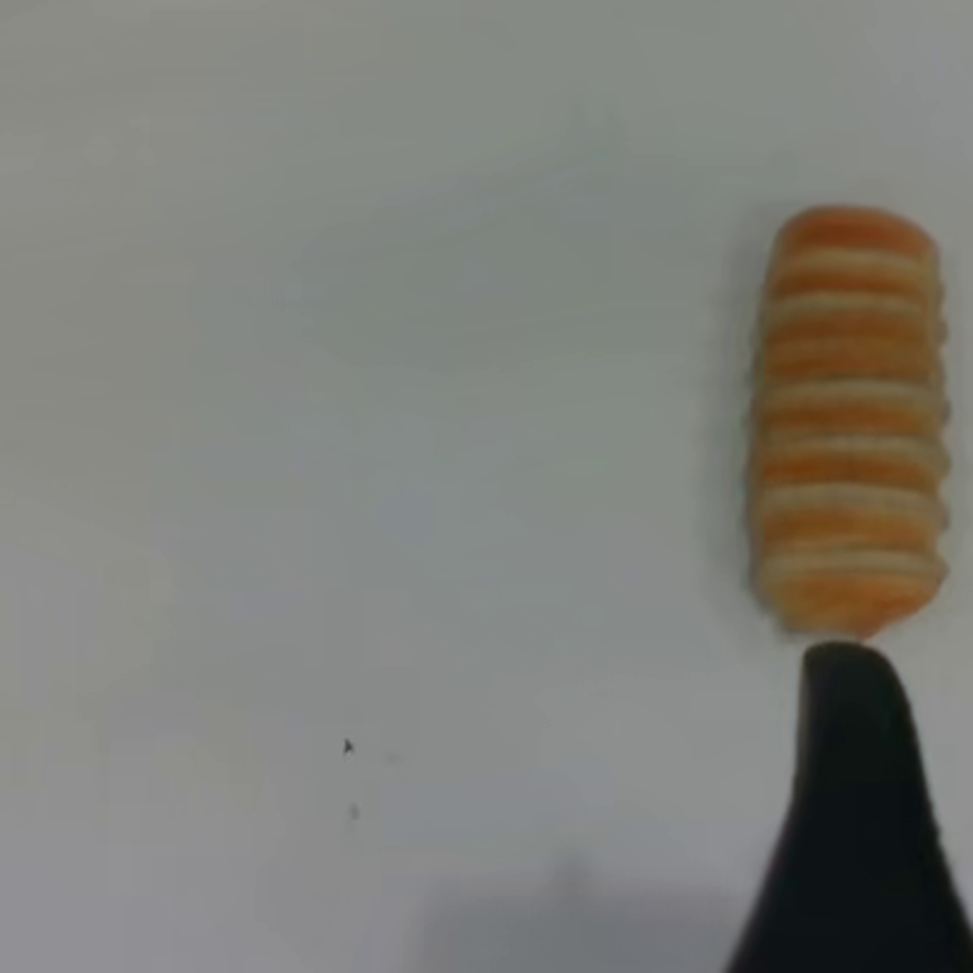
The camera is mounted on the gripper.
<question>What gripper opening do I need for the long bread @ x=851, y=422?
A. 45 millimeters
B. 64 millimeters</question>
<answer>B</answer>
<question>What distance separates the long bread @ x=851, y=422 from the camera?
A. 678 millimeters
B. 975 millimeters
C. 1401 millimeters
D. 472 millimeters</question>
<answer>D</answer>
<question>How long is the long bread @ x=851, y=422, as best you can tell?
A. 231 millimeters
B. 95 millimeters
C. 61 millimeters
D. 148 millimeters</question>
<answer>D</answer>
